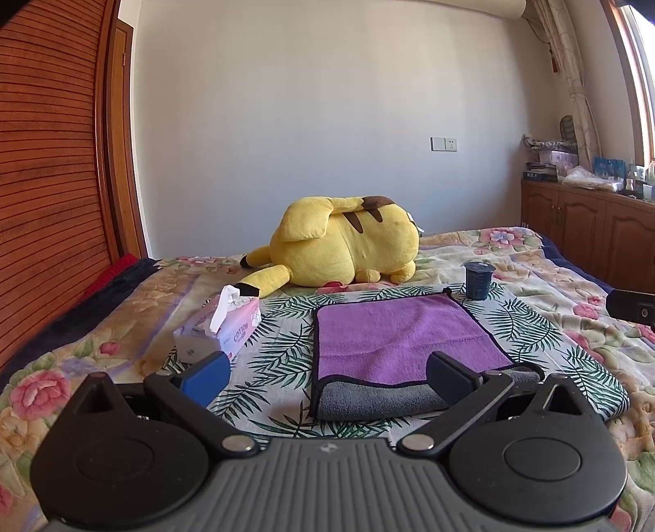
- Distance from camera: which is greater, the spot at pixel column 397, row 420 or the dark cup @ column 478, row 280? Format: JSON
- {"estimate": "dark cup @ column 478, row 280"}
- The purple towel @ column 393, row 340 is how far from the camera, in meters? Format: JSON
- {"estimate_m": 0.440}
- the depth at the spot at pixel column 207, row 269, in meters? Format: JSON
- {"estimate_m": 0.849}
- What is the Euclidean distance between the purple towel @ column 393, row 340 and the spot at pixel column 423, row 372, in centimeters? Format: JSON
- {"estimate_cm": 8.6}
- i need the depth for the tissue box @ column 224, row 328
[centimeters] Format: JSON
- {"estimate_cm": 40.4}
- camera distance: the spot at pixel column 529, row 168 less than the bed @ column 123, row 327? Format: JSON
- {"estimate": false}
